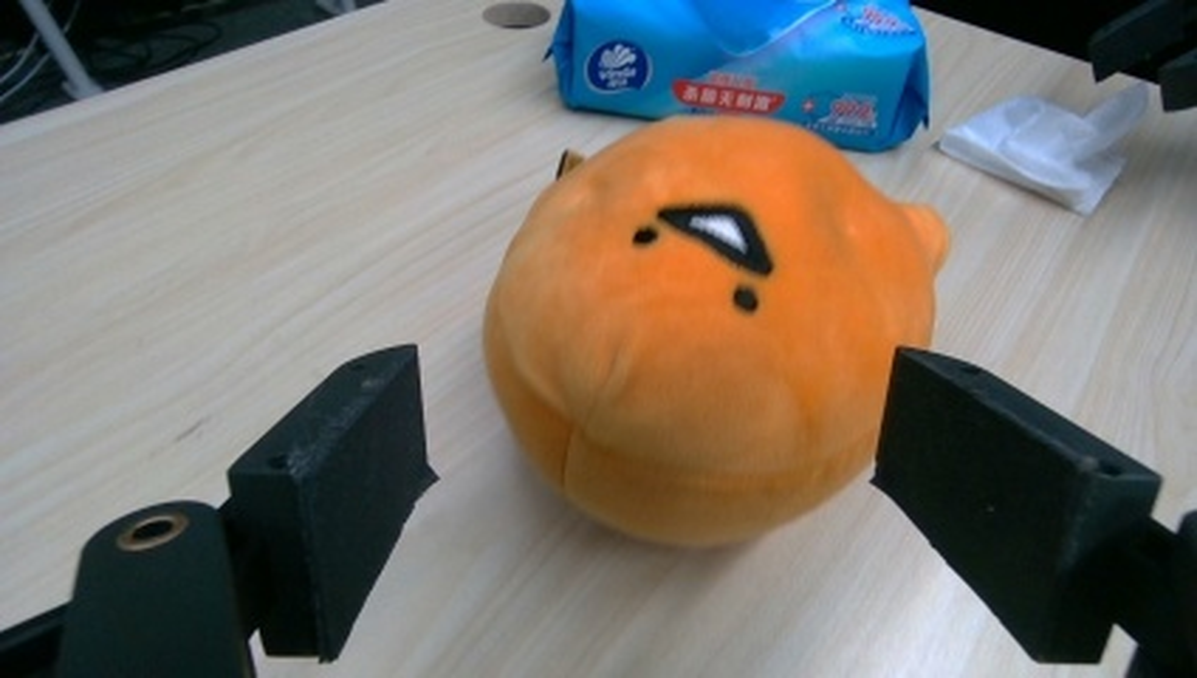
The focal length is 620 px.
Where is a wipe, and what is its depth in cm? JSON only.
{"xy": [817, 63], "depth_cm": 31.5}
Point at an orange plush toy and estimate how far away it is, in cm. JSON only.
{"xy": [712, 292], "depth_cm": 14.3}
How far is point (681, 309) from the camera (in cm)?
14.2
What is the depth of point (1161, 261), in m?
0.300
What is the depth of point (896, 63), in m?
0.311
